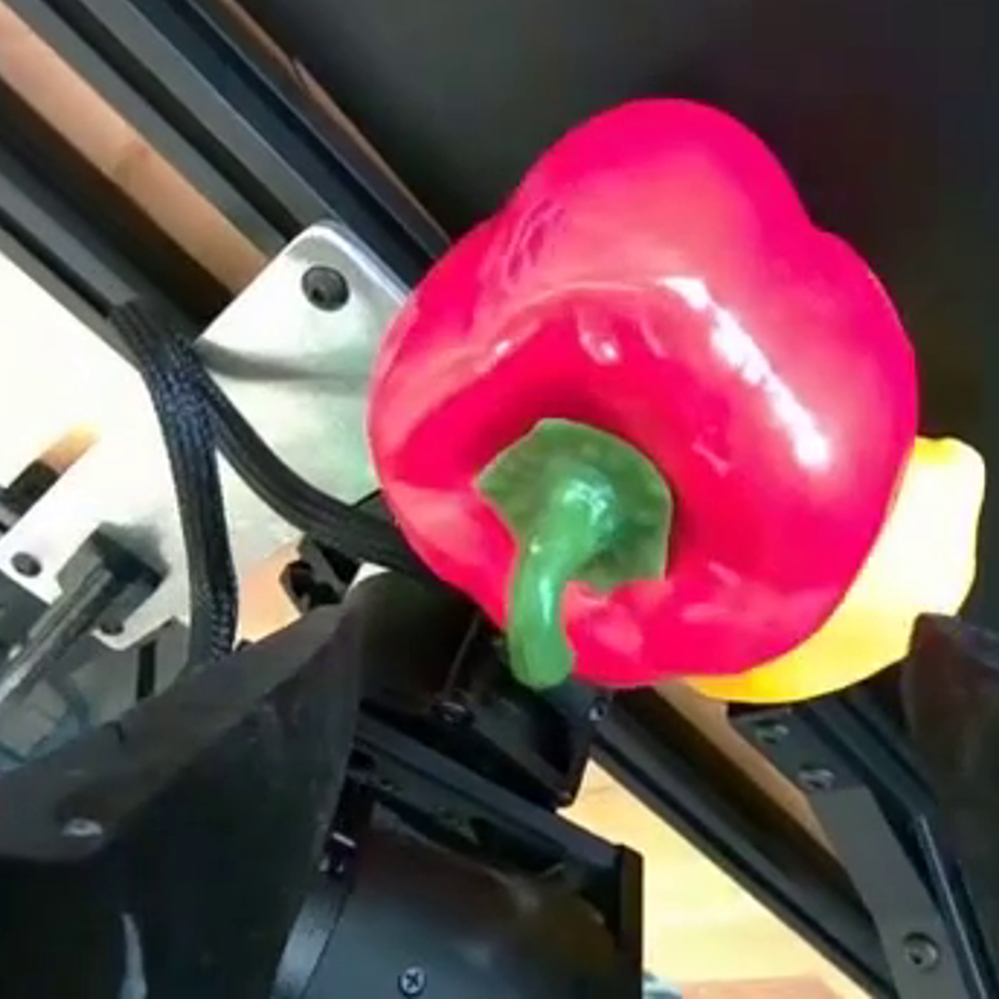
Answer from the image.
The camera is separated from the green stem @ (564, 547) by 115 mm.
Before approaching the green stem @ (564, 547), the arm must first move 6 mm left and 9 mm up.
